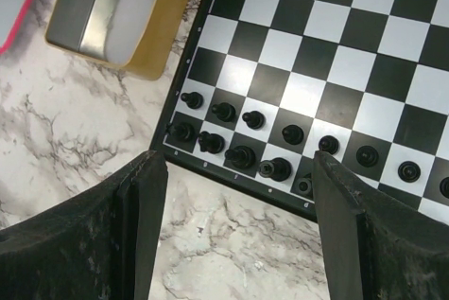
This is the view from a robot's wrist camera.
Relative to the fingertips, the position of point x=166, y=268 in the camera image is lower.
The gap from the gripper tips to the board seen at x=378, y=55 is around 8.4 inches.
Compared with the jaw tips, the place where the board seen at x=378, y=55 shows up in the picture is higher.
